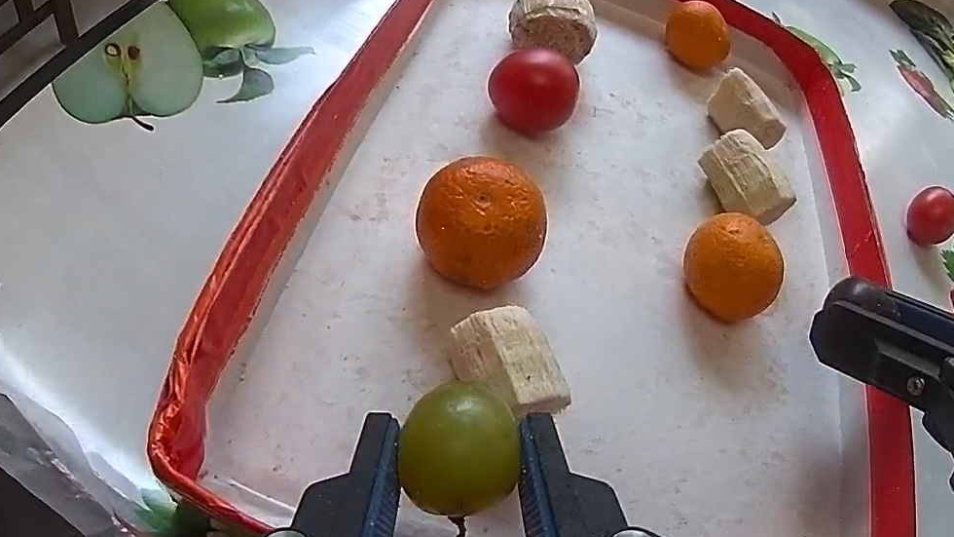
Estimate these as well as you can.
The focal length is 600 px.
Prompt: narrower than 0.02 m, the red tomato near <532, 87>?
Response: no

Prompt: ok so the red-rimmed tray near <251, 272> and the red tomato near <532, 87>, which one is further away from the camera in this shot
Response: Comparing how far the red-rimmed tray near <251, 272> and the red tomato near <532, 87> are from the camera, the farther is the red tomato.

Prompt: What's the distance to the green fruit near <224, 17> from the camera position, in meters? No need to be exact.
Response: From the viewpoint of this photo, the green fruit near <224, 17> is 0.21 m away.

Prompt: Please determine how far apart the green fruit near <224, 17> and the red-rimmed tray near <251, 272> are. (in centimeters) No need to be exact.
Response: From the green fruit near <224, 17> to the red-rimmed tray near <251, 272> it is 13 cm.

